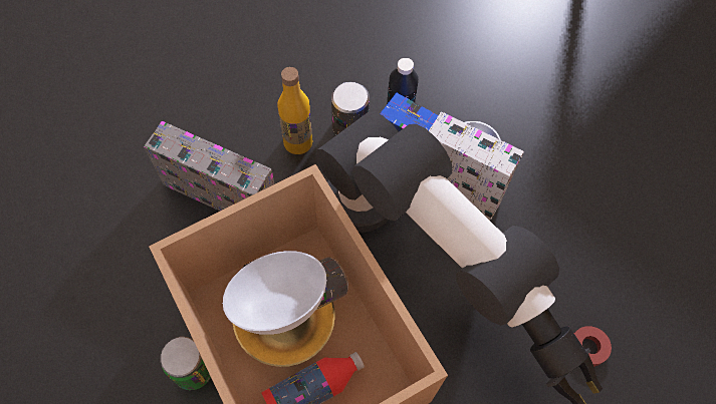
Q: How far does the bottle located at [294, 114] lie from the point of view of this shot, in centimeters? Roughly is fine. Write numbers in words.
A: One hundred twenty-eight centimetres
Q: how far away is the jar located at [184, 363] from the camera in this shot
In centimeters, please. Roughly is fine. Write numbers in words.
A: One hundred eleven centimetres
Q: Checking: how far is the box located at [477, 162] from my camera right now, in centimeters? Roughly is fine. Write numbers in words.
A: One hundred eighteen centimetres
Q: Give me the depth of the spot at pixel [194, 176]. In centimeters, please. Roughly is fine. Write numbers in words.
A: One hundred twenty-five centimetres
